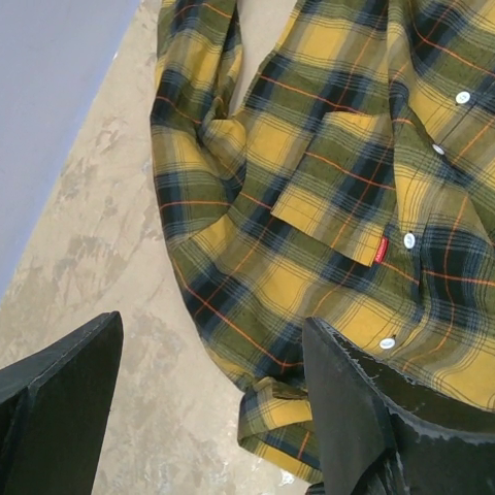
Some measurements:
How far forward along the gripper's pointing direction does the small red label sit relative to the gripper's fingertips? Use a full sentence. Looking down the gripper's axis, the fingertips are behind the small red label by 20.3 cm.
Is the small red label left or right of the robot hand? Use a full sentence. To bring the tool in line with the small red label, nudge it right.
